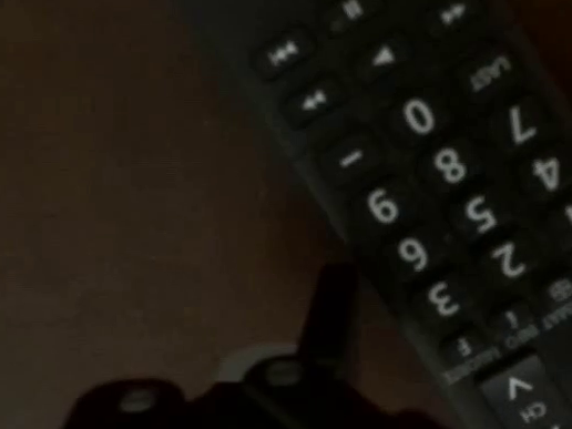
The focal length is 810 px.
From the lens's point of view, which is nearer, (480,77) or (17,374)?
(480,77)

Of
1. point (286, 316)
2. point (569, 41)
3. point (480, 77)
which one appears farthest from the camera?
point (286, 316)

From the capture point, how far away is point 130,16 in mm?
176

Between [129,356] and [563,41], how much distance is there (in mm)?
118

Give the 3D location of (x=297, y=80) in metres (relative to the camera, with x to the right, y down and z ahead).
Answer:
(0.002, -0.024, 0.147)

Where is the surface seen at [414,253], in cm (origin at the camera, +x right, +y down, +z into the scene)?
(2.4, 0.7, 14.9)

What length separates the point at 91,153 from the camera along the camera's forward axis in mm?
183

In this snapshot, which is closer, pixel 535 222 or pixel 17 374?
pixel 535 222

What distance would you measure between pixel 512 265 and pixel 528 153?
0.069ft

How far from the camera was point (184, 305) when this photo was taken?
0.613 feet

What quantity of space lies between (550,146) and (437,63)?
2.5 cm

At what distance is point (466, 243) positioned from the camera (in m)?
0.148

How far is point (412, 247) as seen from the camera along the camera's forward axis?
0.148m

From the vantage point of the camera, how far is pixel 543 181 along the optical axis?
14.2 centimetres

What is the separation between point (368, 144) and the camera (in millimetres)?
146

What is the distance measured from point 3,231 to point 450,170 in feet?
0.332

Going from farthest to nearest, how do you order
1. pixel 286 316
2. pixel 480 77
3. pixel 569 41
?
1. pixel 286 316
2. pixel 569 41
3. pixel 480 77

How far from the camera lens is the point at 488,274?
0.482ft

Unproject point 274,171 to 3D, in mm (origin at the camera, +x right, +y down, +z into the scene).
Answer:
(-2, -9, 177)

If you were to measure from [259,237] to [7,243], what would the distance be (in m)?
0.055

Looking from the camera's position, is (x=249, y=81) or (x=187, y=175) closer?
(x=249, y=81)

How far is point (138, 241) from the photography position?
18.5 cm
